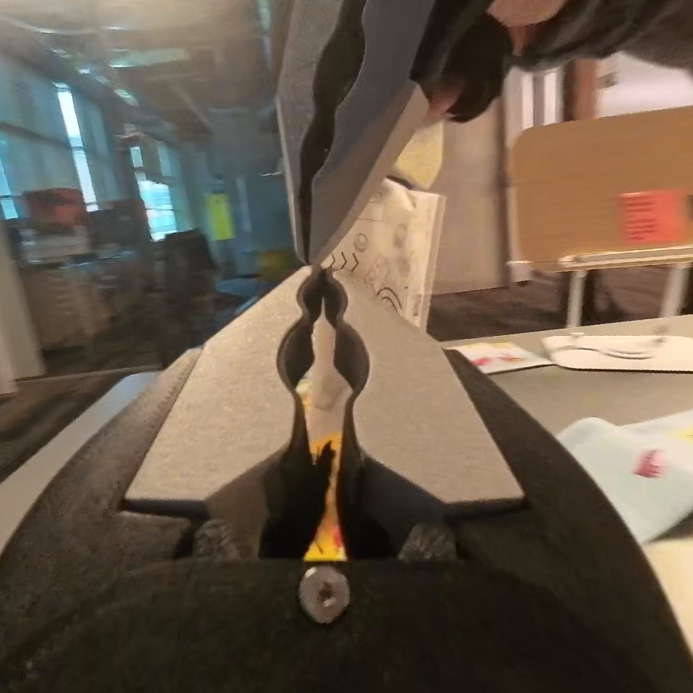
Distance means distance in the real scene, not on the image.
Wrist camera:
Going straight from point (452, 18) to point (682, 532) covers 405 millimetres.
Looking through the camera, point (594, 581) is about 60 millimetres away.
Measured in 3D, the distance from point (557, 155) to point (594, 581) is 739 millimetres.
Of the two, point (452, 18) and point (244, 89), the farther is point (244, 89).
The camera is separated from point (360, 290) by 118 millimetres.
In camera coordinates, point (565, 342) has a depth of 757 millimetres.
